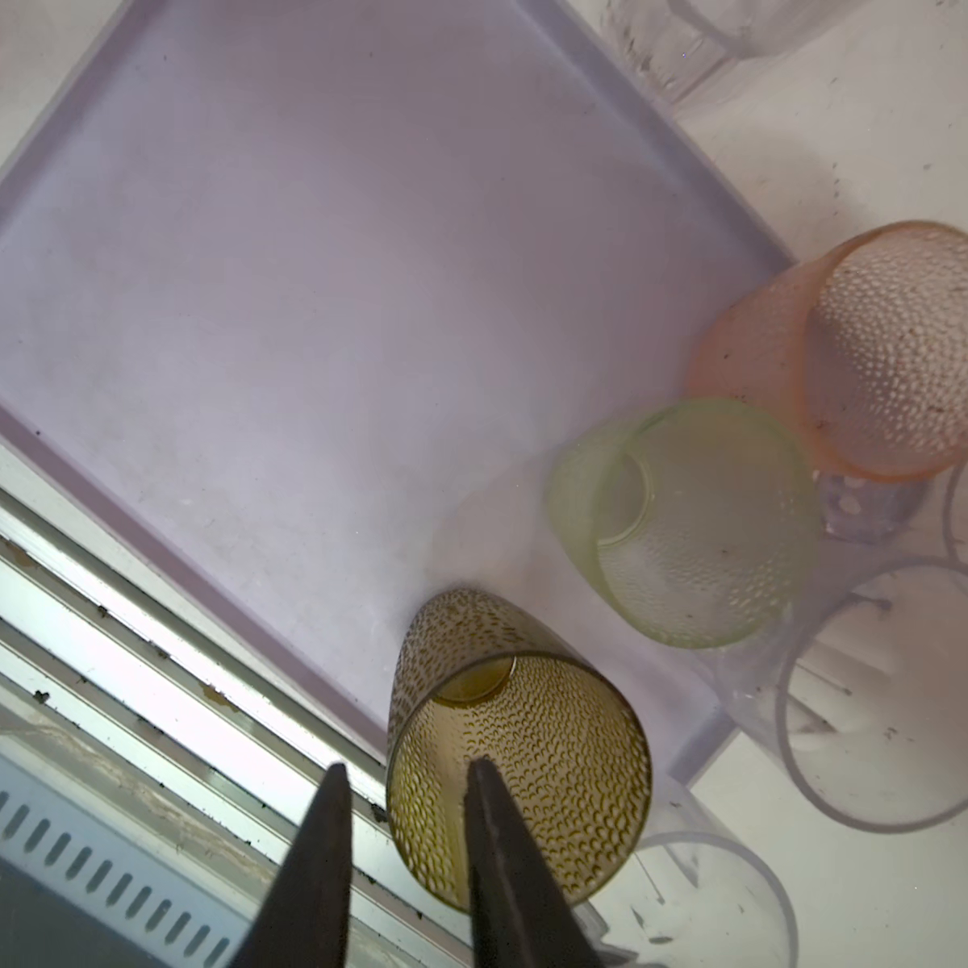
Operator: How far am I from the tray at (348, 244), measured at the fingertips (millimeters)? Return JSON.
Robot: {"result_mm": 198}
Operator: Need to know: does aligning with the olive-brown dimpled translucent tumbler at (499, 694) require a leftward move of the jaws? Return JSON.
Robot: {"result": false}
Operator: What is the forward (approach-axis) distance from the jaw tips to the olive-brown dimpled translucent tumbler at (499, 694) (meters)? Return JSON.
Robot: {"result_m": 0.114}
